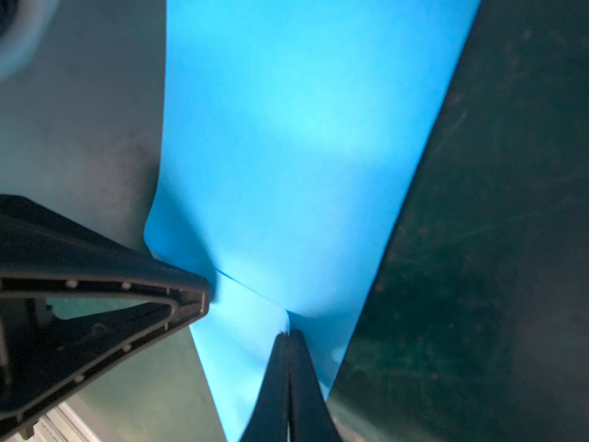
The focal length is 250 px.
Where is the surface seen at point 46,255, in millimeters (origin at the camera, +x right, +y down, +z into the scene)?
(-73, 9, 70)

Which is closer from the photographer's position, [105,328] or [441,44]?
[441,44]

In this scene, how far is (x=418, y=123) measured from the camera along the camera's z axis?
0.07 metres

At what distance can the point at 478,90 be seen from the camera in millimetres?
61

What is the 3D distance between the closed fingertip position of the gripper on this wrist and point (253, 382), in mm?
29

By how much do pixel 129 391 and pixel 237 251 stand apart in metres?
0.14

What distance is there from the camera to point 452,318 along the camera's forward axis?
76 millimetres

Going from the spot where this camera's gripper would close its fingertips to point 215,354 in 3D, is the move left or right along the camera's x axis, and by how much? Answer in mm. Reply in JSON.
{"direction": "left", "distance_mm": 32}

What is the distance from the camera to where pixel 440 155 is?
0.07 m

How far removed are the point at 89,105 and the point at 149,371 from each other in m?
0.14

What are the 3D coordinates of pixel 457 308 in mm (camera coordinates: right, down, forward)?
(46, 23, 74)

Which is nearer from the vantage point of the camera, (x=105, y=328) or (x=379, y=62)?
(x=379, y=62)

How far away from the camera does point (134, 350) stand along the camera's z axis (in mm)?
93

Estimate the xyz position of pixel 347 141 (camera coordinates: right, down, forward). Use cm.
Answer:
(1.6, -2.2, 7.4)

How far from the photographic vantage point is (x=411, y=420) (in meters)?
0.09

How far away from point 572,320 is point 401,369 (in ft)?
0.15

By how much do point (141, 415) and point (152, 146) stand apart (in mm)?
159

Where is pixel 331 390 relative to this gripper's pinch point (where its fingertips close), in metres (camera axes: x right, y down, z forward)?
(0.019, 0.015, 0.001)

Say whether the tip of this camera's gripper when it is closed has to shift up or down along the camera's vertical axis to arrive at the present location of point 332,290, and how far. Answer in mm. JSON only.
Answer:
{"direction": "up", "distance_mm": 23}

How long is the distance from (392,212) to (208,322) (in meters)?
0.09

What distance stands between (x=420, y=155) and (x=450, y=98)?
0.01 meters

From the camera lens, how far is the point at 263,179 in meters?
0.09

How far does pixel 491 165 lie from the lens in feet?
0.21

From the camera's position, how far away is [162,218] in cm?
11.3

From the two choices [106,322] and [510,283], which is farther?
[106,322]
